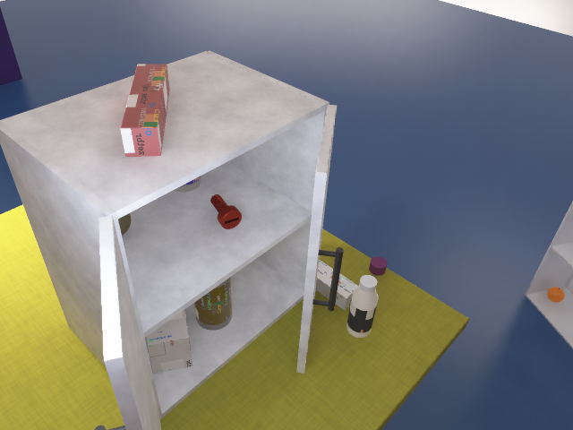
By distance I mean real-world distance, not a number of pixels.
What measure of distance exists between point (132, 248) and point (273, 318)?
310 mm

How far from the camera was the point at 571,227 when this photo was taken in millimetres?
1778

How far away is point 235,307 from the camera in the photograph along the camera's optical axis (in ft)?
3.19

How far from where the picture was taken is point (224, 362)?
2.878 feet

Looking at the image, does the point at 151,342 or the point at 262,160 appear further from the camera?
the point at 262,160

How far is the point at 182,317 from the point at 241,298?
0.17 meters

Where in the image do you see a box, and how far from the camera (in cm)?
(146, 111), 62.1 cm

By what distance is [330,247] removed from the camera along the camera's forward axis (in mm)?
1129

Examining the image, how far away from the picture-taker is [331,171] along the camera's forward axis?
2.61 metres

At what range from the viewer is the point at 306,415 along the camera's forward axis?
81.7 cm

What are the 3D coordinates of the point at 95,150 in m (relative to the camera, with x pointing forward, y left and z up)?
(0.623, 0.238, 0.081)

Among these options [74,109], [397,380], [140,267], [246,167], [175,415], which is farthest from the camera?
[246,167]

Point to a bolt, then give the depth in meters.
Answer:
(226,212), 0.809 meters

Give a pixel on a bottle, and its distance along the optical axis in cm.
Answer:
[363,307], 88.7 cm

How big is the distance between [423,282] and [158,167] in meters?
1.62

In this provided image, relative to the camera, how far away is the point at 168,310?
2.284 ft

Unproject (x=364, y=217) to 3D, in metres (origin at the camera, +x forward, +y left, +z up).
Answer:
(2.328, -0.365, -0.010)

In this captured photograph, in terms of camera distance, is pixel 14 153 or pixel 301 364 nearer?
pixel 14 153

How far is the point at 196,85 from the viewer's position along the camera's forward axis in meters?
0.78

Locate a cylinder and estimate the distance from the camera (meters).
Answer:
(378, 266), 1.056 meters

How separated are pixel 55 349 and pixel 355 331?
21.45 inches
